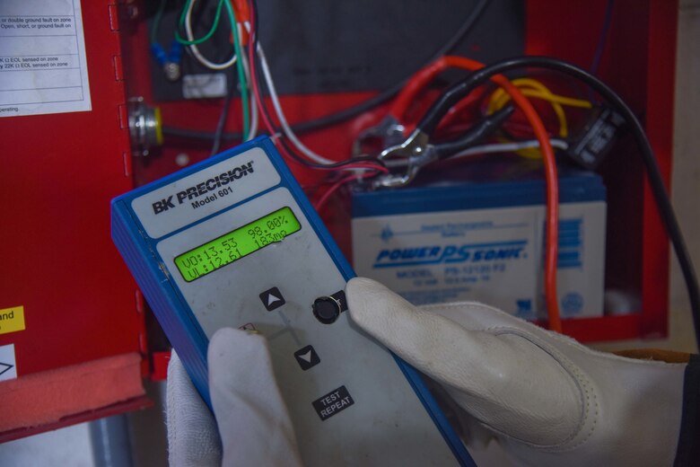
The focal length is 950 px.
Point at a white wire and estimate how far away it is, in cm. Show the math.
Location: (490, 150)
Endpoints: (384, 163), (565, 141)
Size in the image = √((565 - 384)² + (163 - 141)²) = 182 px
True size ≈ 11.1 cm
Distance from the camera = focal length · true size / size in the image = 950 · 11.1 / 182 = 57.9 cm
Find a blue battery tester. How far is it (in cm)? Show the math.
Location: (278, 295)
Endpoints: (160, 180), (424, 462)
Size in the image = √((424 - 160)² + (462 - 180)²) = 386 px
True size ≈ 18.3 cm
Distance from the camera = focal length · true size / size in the image = 950 · 18.3 / 386 = 45.0 cm
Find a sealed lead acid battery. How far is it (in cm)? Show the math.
Location: (485, 240)
Endpoints: (352, 234), (603, 245)
Size in the image = √((603 - 352)² + (245 - 234)²) = 251 px
True size ≈ 14.8 cm
Distance from the camera = focal length · true size / size in the image = 950 · 14.8 / 251 = 56.0 cm
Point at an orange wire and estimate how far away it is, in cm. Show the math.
Location: (543, 145)
Endpoints: (446, 56), (559, 330)
Size in the image = √((559 - 446)² + (330 - 56)²) = 296 px
True size ≈ 17.1 cm
Distance from the camera = focal length · true size / size in the image = 950 · 17.1 / 296 = 54.9 cm
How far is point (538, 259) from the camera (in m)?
0.56
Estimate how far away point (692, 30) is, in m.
0.60
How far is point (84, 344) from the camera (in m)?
0.49
